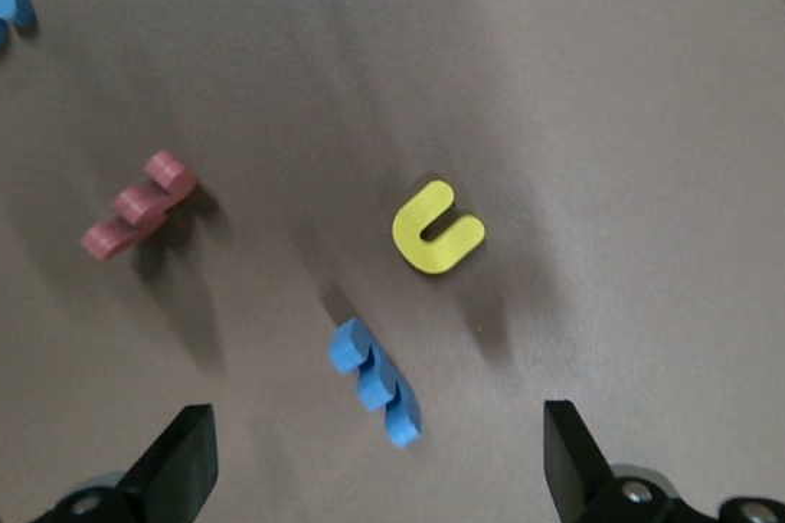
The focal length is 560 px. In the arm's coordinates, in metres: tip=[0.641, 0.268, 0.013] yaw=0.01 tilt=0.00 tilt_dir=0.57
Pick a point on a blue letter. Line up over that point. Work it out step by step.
Blue letter: at (375, 385)
Where the gripper would land: (381, 409)
Gap right in the image ≈ -0.001 m
Gap up in the image ≈ 0.009 m
Image right, in the arm's axes = (cos(yaw), sin(yaw)) = (cos(0.01), sin(0.01)) = (1.000, 0.010)
Image up, in the arm's axes = (-sin(yaw), cos(yaw)) = (-0.010, 1.000)
Move = gap right × image right + gap up × image up = -0.001 × (1.000, 0.010) + 0.009 × (-0.010, 1.000) = (-0.001, 0.009) m
Target = tip + move = (0.641, 0.268) + (-0.001, 0.009) = (0.640, 0.277) m
Distance to move = √((-0.001)² + 0.009²) = 0.009 m
Lined up already (within 0.02 m)? 0.009 < 0.02, so yes
